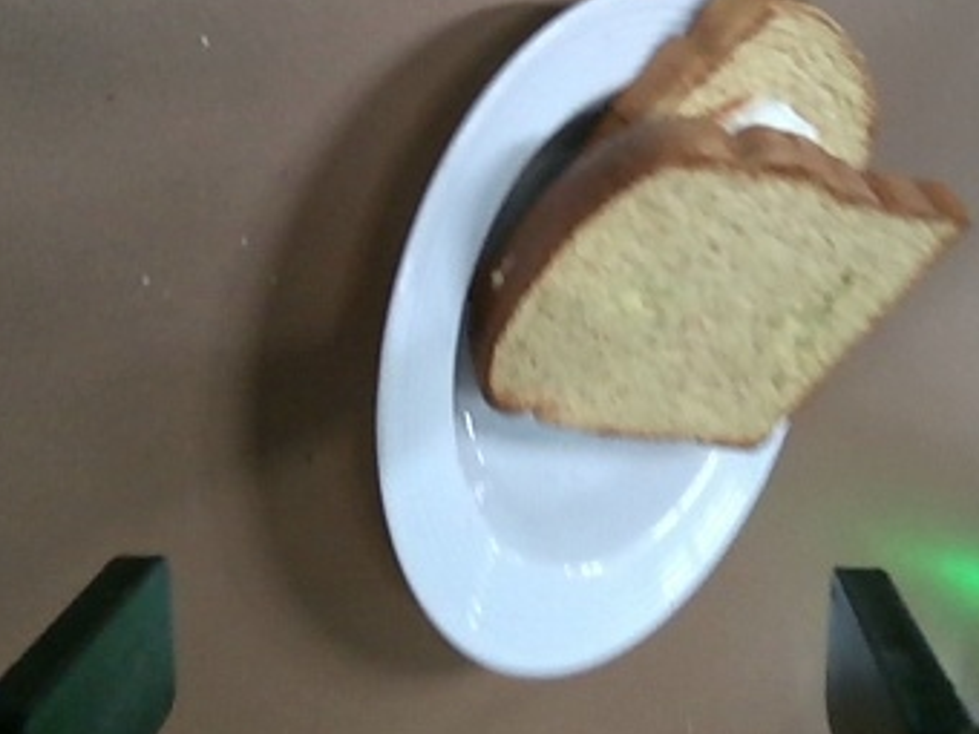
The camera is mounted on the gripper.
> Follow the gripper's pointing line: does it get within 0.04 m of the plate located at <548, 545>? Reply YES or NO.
NO
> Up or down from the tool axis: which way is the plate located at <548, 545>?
You'd move down.
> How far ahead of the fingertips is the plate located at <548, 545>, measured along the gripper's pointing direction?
The plate located at <548, 545>: 0.185 m.
